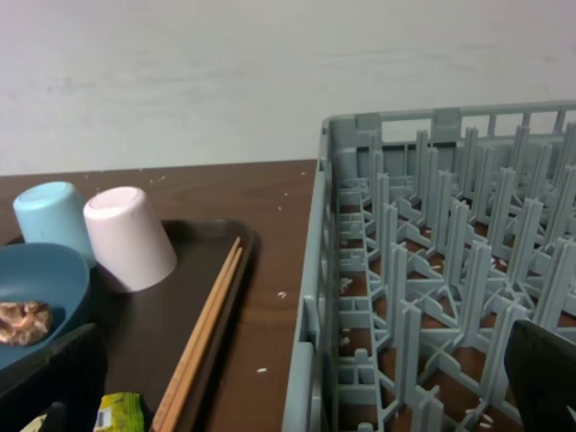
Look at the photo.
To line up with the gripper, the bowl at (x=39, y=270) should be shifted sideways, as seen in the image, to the right.
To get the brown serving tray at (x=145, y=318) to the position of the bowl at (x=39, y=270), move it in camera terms 113 mm to the left, 38 mm up and 25 mm forward.
